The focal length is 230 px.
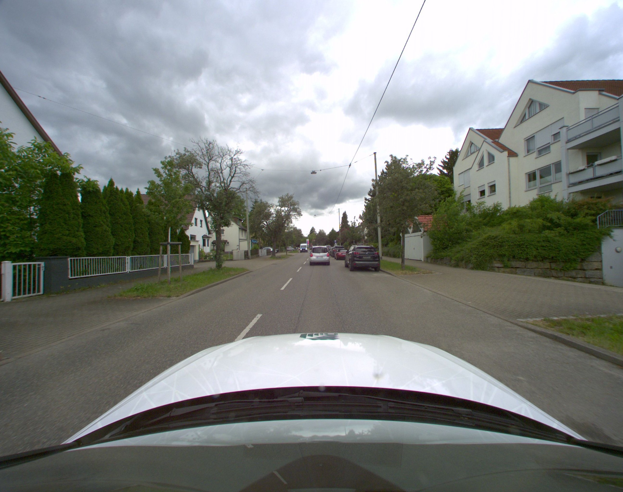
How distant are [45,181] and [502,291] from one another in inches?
612

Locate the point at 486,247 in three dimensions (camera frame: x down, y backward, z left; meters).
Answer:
(0.13, -12.78, -9.34)

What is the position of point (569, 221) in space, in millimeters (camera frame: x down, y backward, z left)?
(-1179, -11795, -12843)

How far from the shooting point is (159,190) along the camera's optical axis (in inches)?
362

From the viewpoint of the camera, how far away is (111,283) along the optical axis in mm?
10115

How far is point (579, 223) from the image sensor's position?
1159 cm

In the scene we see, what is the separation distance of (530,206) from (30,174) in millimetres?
22114

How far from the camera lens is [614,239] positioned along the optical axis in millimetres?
11316

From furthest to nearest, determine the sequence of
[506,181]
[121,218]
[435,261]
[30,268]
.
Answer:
[506,181] → [435,261] → [121,218] → [30,268]

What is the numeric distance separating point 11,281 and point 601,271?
23.3 metres

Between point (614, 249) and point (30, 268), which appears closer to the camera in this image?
point (30, 268)

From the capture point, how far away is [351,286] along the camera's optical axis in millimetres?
8755

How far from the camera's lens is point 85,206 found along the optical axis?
31.4 feet

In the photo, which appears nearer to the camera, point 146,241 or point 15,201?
point 15,201

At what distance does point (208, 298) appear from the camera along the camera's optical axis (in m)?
7.49

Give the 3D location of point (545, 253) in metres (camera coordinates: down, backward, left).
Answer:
(0.46, -11.66, -11.48)

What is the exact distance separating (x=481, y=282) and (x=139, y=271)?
15.7 m

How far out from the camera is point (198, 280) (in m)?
10.6

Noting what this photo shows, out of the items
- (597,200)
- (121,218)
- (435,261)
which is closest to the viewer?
(121,218)

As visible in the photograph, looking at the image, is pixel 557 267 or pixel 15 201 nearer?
pixel 15 201

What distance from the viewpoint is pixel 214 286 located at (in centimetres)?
1020

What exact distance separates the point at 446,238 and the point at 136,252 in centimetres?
1874

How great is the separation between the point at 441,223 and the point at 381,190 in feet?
19.8
